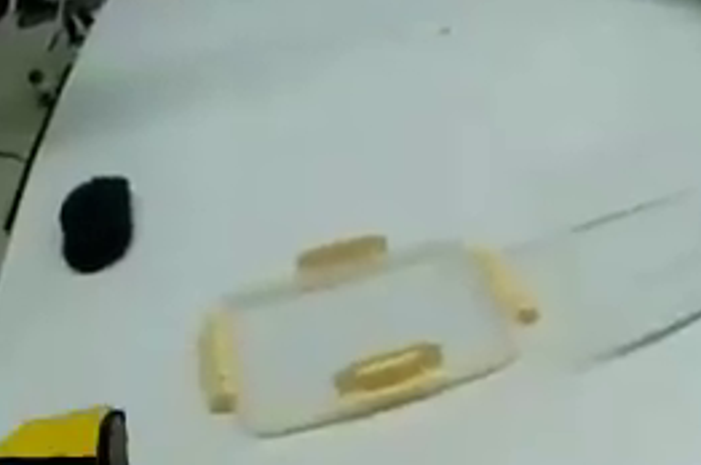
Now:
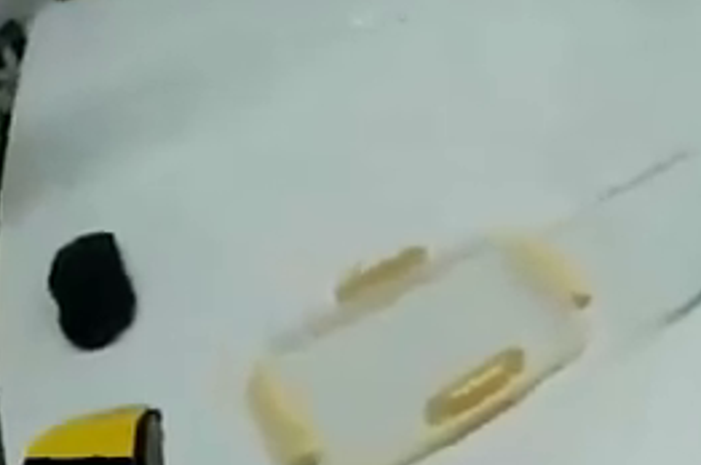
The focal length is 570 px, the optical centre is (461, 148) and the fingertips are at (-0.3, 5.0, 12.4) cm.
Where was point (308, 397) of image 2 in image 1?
[244, 348]
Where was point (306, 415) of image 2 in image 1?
[236, 364]
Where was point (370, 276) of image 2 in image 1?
[329, 253]
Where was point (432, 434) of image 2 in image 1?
[342, 404]
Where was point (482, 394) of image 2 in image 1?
[395, 377]
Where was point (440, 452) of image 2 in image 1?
[348, 423]
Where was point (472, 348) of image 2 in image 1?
[406, 338]
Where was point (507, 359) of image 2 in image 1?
[422, 350]
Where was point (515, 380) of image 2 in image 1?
[431, 373]
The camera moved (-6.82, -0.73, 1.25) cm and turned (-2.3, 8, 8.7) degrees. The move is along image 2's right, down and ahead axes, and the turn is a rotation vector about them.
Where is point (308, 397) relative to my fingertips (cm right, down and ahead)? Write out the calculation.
In image 1: (244, 348)
Lens distortion: noticeable, but triangulation still works here
With the camera's turn undone = (244, 348) rotated by (2.3, -8, -8.7) degrees = (185, 372)
Shift in x = 185 − 308 = -123 px
Pixels from centre = 185 − 461 = -276 px
Depth = (focal length × move right − pixels from centre × move ahead) ÷ shift = (570 × (-6.82) − (-276) × 1.25) ÷ (-123) = (-3887.4 − (-345)) ÷ (-123) = -3542.4 ÷ (-123) = 28.8 cm
Right of the camera ≈ -8.5 cm
Down from the camera ≈ 13.9 cm
Offset = (right, down, depth) − fingertips = (-8.5, 13.9, 28.8) − (-0.3, 5.0, 12.4) = (-8.2, 8.9, 16.4) cm
Between the fingers? no
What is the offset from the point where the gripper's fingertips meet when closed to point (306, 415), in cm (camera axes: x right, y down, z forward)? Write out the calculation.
In image 1: (236, 364)
Lens distortion: noticeable, but triangulation still works here
With the camera's turn undone = (236, 364) rotated by (2.3, -8, -8.7) degrees = (179, 390)
Shift in x = 179 − 306 = -127 px
Pixels from centre = 179 − 461 = -282 px
Depth = (focal length × move right − pixels from centre × move ahead) ÷ shift = (570 × (-6.82) − (-282) × 1.25) ÷ (-127) = (-3887.4 − (-352.5)) ÷ (-127) = -3534.9 ÷ (-127) = 27.8 cm
Right of the camera ≈ -8.5 cm
Down from the camera ≈ 14.5 cm
Offset = (right, down, depth) − fingertips = (-8.5, 14.5, 27.8) − (-0.3, 5.0, 12.4) = (-8.2, 9.5, 15.4) cm
Between the fingers? no
